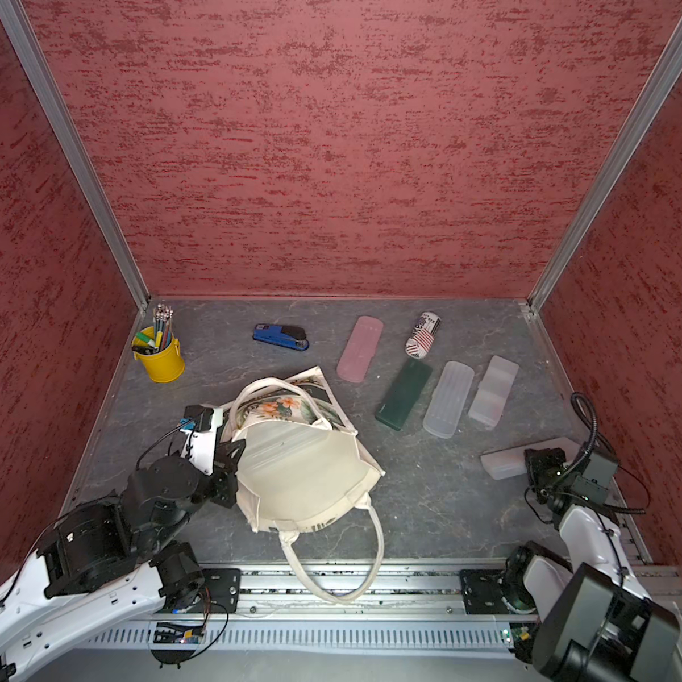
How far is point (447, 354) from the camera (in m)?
1.117
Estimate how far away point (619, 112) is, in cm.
85.3
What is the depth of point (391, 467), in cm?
91.5
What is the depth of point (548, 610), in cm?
54.6
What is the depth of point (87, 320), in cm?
98.4
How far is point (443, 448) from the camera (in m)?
0.944
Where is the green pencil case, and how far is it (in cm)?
(405, 392), 103.3 cm
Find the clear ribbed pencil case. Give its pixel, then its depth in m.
(449, 396), 1.017 m
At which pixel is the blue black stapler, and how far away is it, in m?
(285, 335), 1.099 m
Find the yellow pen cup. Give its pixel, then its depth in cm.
(156, 344), 98.7 cm
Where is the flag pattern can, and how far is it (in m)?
(417, 345), 1.088 m
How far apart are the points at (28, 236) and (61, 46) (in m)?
0.357
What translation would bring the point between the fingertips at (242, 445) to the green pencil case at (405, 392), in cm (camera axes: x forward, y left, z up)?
36.4, -33.8, 3.9
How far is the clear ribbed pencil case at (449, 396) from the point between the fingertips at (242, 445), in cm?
56.6
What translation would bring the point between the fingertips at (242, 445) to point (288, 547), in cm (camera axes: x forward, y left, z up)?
3.6, -7.1, -18.3
